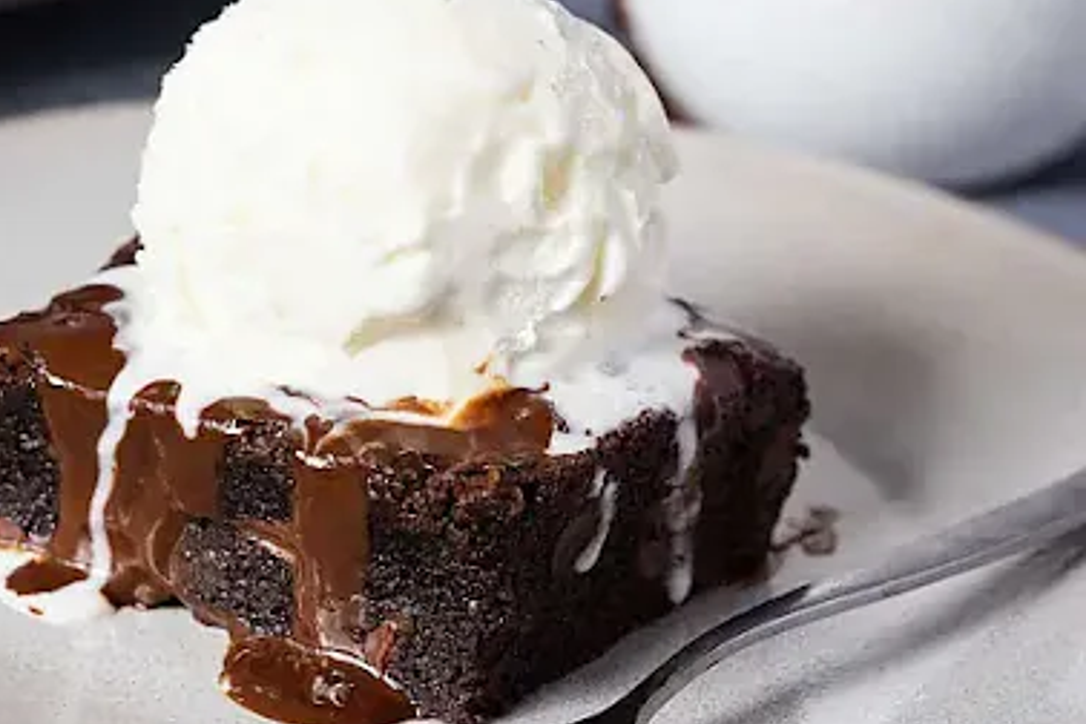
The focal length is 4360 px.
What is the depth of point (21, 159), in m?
0.54
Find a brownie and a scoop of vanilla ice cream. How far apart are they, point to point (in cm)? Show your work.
Brownie: pixel (389, 509), depth ≈ 43.9 cm
Scoop of vanilla ice cream: pixel (400, 188), depth ≈ 44.3 cm
Offset across the image ≈ 3.3 cm
Depth offset = 44.3 - 43.9 = 0.4 cm
Total distance = sqrt(offset across the image^2 + depth offset^2) = sqrt(3.3^2 + 0.4^2) = 3.3 cm
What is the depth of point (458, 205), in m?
0.45
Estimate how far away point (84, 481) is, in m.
0.46
